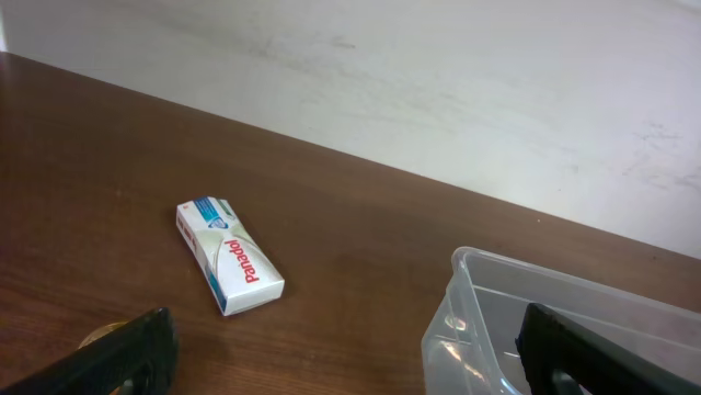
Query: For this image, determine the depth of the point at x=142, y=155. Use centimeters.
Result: About 43.2cm from the camera.
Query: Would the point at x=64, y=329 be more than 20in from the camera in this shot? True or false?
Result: false
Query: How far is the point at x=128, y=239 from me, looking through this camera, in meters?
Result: 0.315m, roughly.
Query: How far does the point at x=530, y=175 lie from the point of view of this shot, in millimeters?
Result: Its depth is about 633mm.
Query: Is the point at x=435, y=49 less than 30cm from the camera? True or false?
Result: false
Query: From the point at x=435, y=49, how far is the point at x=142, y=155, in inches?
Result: roughly 17.1in
